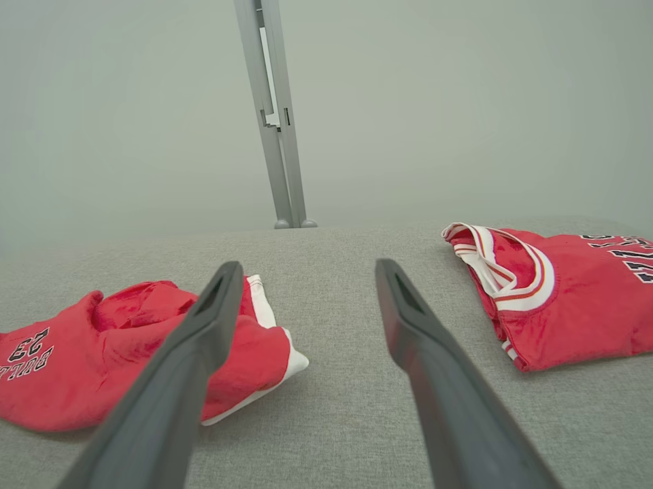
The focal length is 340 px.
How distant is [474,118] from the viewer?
0.676 meters

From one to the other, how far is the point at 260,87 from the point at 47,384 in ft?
2.047

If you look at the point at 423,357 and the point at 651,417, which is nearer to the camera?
the point at 423,357

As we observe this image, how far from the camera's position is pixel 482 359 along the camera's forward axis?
0.278 meters

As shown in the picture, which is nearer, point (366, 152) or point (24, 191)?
point (366, 152)

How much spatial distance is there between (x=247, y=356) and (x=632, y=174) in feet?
2.822

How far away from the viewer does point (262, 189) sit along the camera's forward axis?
799 mm

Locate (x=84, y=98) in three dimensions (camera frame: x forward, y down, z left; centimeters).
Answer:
(70.8, -33.8, 55.5)

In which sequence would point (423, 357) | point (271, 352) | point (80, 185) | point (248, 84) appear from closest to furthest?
point (423, 357) < point (271, 352) < point (248, 84) < point (80, 185)

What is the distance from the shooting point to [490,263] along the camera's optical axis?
1.074 feet

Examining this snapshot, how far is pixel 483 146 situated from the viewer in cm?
70.2

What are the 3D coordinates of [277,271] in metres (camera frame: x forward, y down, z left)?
(0.405, 0.033, 0.060)

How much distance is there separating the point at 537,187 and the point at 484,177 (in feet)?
0.367

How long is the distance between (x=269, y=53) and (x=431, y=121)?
34.6cm

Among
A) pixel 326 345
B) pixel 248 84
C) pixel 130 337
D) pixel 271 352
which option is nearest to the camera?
pixel 271 352

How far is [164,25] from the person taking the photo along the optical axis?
0.629 m

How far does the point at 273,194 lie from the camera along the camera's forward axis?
802 millimetres

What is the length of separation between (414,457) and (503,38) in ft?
2.230

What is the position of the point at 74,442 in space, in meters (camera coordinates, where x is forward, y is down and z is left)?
(0.237, 0.154, 0.195)

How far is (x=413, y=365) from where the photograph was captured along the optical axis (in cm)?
8.0

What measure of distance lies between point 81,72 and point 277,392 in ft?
2.701

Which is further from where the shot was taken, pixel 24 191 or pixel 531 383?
pixel 24 191

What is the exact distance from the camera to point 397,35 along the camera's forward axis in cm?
61.2
